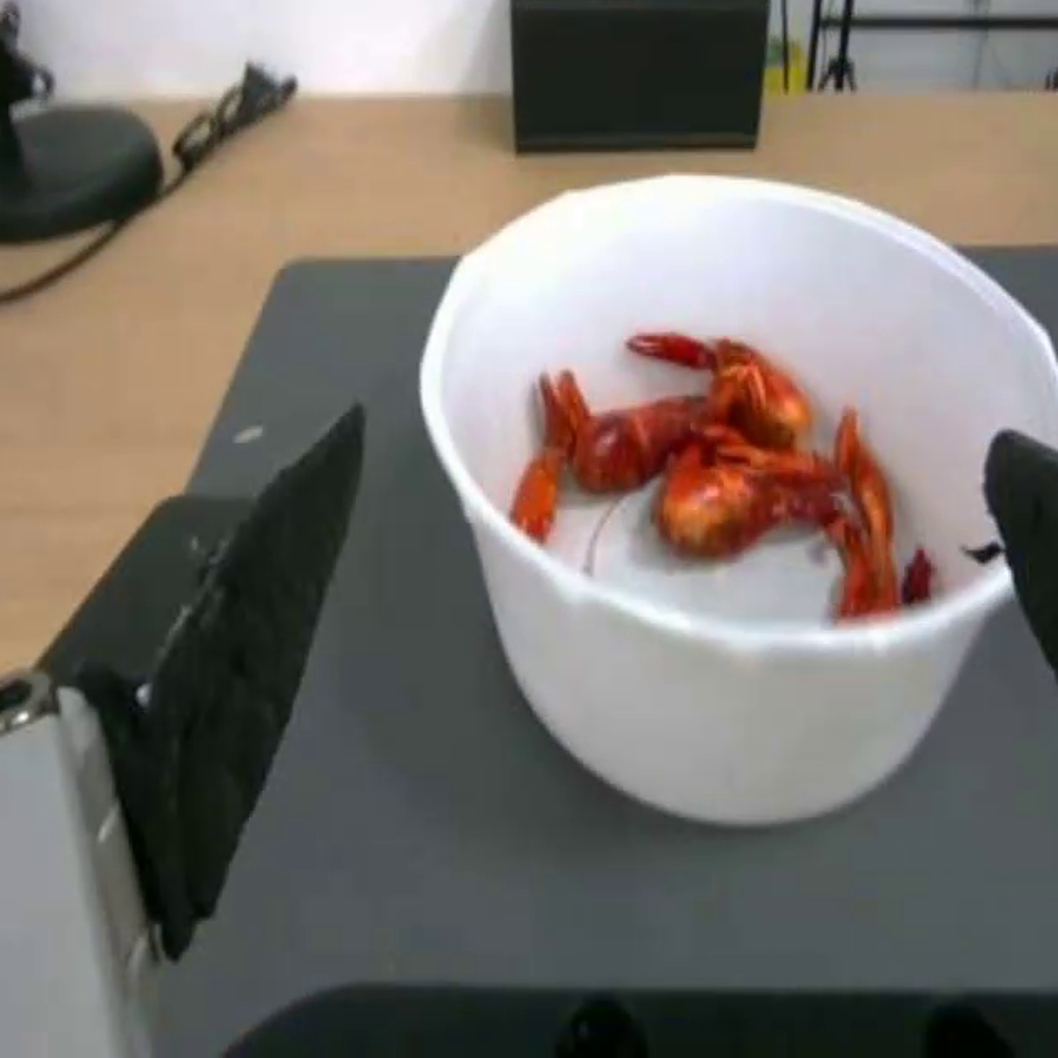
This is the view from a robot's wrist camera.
(1) Which one's further back, the bowl at 707,687 or the black tissue box?
Solution: The black tissue box lies farther out.
(2) Please work out how wide the bowl at 707,687 is.
Solution: I'd estimate 7.8 inches.
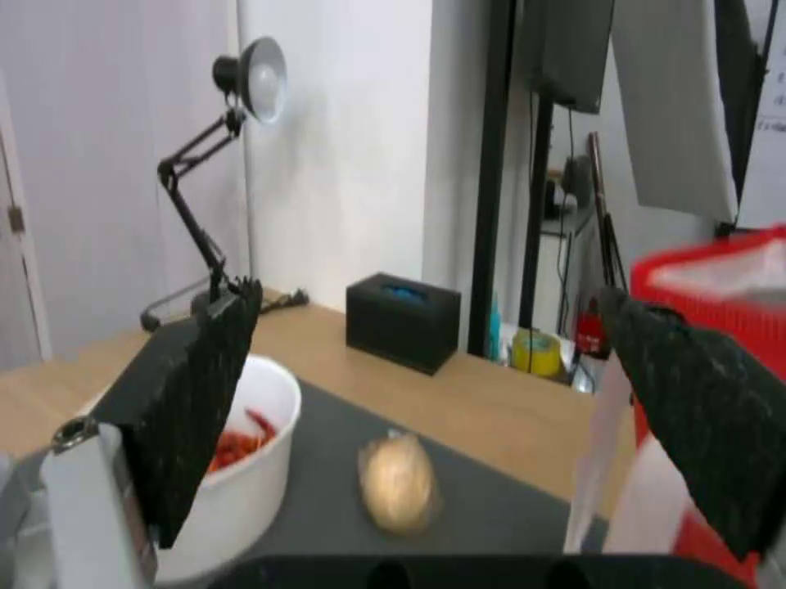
(3) Which one's further back, the yellow tape roll or the black desk lamp?
Solution: The yellow tape roll lies farther out.
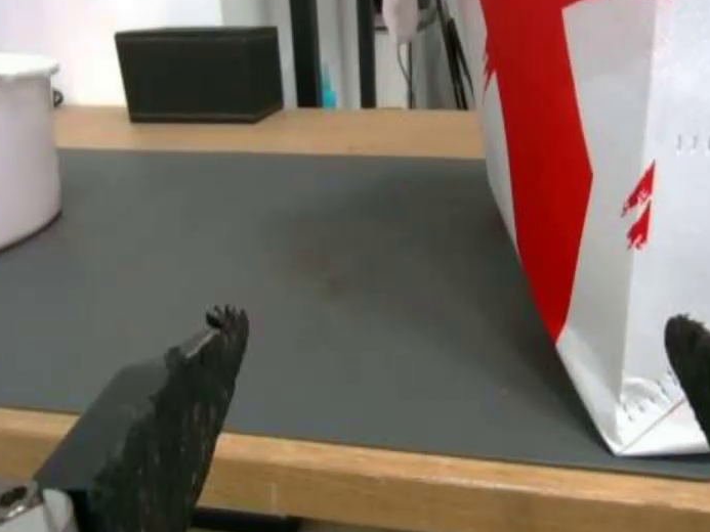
(4) Which one's further back, the takeout bag at 694,117 or the black tissue box?
Solution: The black tissue box lies farther out.
